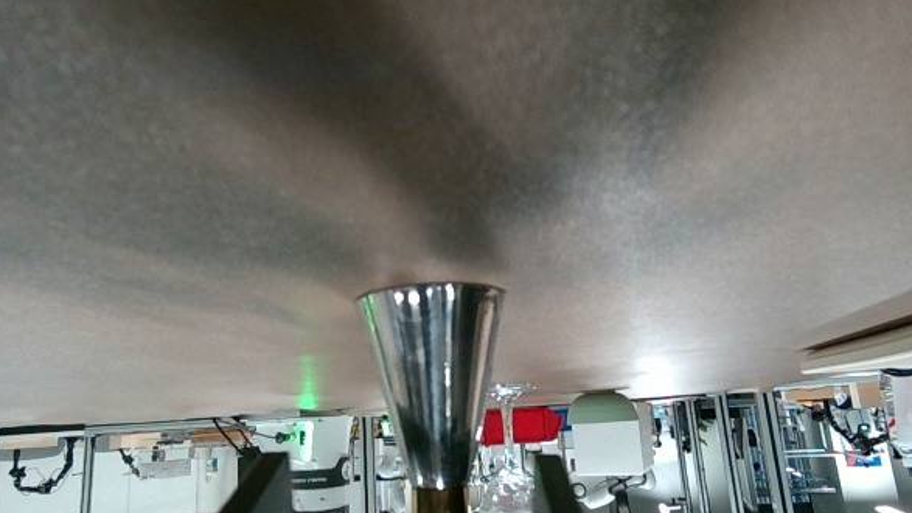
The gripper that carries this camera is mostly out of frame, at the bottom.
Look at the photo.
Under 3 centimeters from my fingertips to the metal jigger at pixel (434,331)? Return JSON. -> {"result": false}
